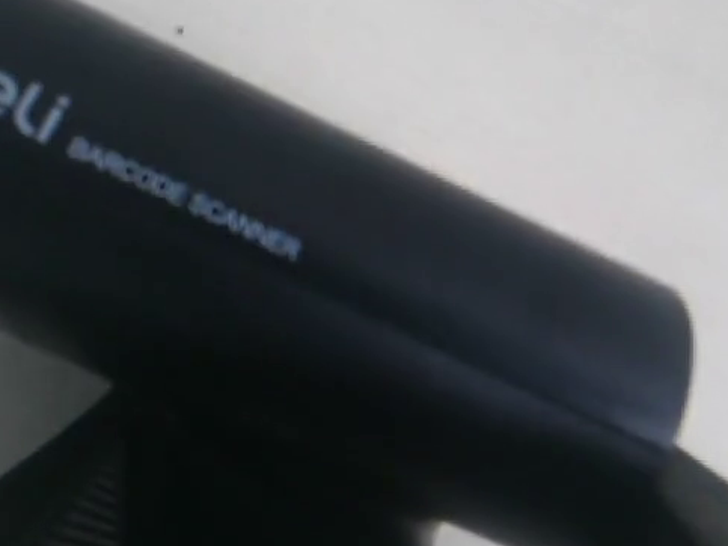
(1) Quick sanity check: the spot at (68, 404) more than 8 centimeters out from the camera? Answer yes or no.
Solution: Yes
(2) Does the spot at (505, 352) lie farther from the camera than the spot at (508, 103)? Answer yes or no.
Solution: No
(3) I need the actual distance from the spot at (68, 404) to the spot at (103, 328), not the on-screen one. (Unit: centimeters) Number only.
Solution: 6.6
